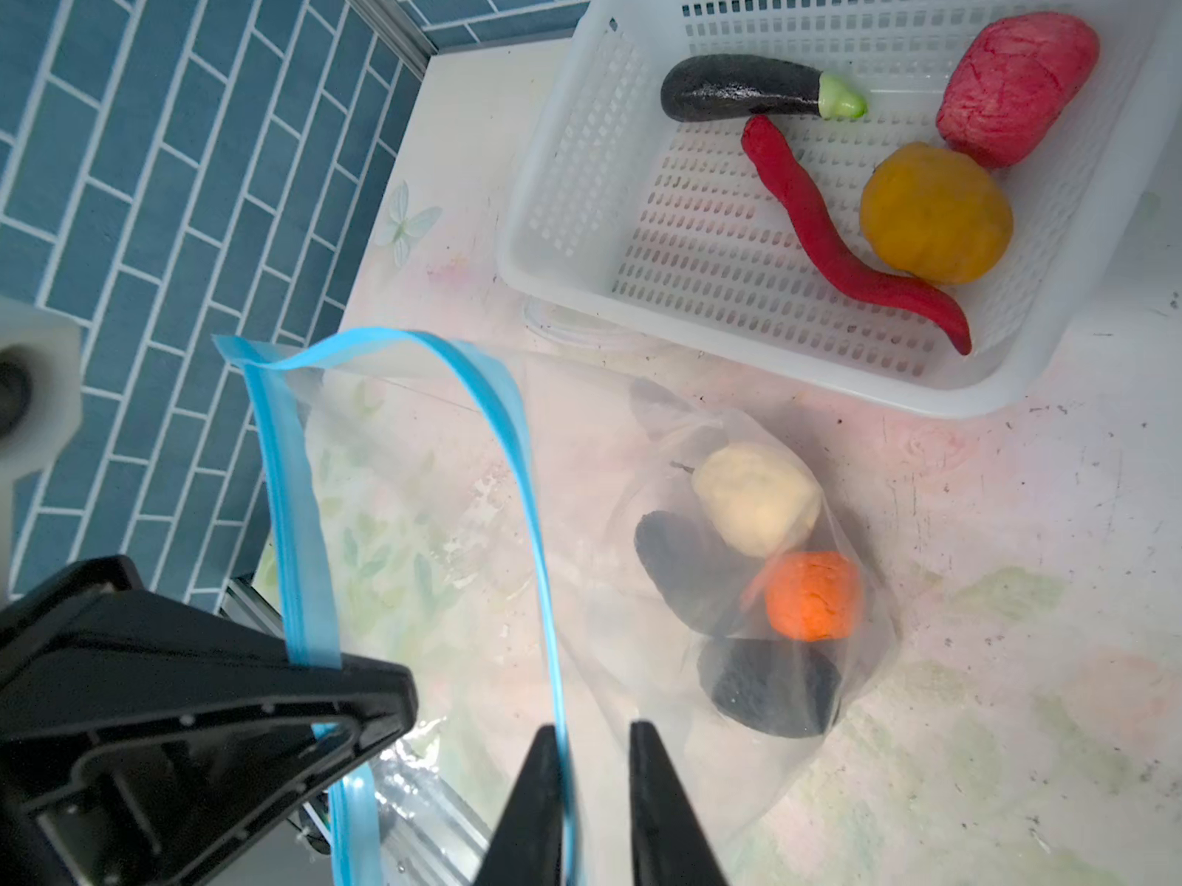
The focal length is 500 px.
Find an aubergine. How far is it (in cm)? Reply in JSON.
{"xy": [716, 87], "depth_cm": 39.3}
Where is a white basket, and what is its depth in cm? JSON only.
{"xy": [647, 235], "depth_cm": 45.2}
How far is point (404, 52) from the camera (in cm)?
66.6
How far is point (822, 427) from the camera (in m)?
0.358
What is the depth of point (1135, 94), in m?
0.224
